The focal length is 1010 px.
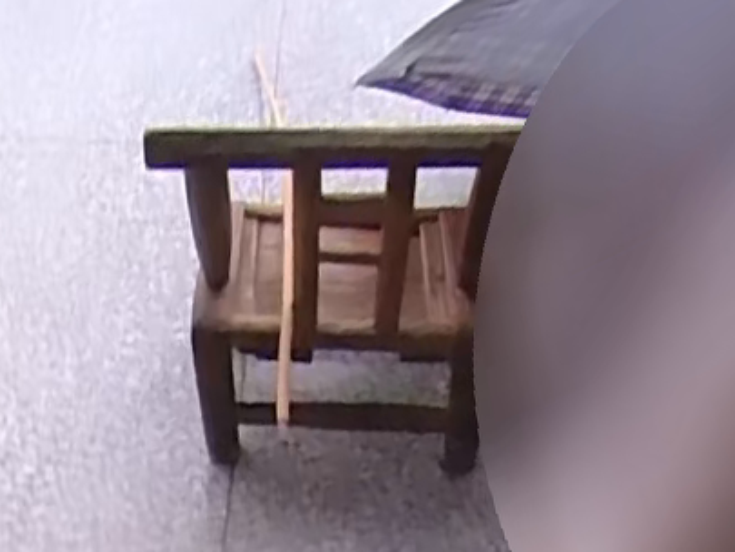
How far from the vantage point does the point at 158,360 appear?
123.9 centimetres

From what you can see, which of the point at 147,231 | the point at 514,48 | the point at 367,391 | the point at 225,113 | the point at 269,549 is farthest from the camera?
the point at 225,113

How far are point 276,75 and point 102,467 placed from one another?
815mm

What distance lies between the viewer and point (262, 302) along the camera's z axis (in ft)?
3.459

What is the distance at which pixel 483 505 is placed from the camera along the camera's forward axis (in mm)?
1119

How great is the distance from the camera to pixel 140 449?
3.772 feet

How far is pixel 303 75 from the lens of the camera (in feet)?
5.569

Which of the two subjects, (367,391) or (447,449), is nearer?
(447,449)

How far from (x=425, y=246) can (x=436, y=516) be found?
0.306 metres

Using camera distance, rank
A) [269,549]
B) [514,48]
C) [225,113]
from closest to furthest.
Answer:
[514,48] < [269,549] < [225,113]

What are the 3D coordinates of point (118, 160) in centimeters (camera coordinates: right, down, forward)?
(-37.5, -17.4, 151.3)

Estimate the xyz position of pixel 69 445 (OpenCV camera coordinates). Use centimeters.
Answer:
(-33.9, 19.3, 114.0)

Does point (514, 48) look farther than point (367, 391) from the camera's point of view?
No

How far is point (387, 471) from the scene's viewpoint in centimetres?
113.7

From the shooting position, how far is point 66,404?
3.884 feet

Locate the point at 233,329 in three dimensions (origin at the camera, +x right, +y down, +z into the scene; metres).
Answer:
(-0.138, 0.055, 1.035)

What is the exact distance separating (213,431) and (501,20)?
1.737 ft

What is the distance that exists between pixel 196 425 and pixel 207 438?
0.192 ft

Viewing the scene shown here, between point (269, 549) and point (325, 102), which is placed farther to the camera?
point (325, 102)

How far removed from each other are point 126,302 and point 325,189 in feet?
1.807

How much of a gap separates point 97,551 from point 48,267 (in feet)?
1.463

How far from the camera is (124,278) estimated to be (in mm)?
1351

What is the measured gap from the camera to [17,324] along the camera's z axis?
1.286 metres
